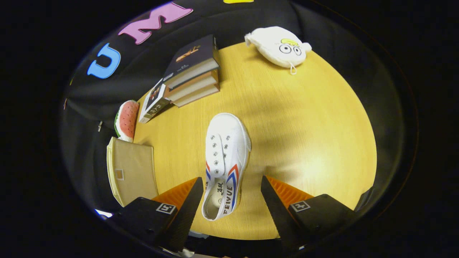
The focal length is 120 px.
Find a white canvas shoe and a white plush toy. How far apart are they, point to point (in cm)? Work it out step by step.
White canvas shoe: at (228, 146), depth ≈ 21.7 cm
White plush toy: at (282, 51), depth ≈ 20.1 cm
Offset in the image plane ≈ 29.3 cm
Depth offset = 21.7 - 20.1 = 1.6 cm
Total distance = √(offset in the image plane² + depth offset²) = √(29.3² + 1.6²) = 29.3 cm
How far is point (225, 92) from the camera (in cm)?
31.4
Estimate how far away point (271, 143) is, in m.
0.23
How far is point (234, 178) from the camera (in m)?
0.20
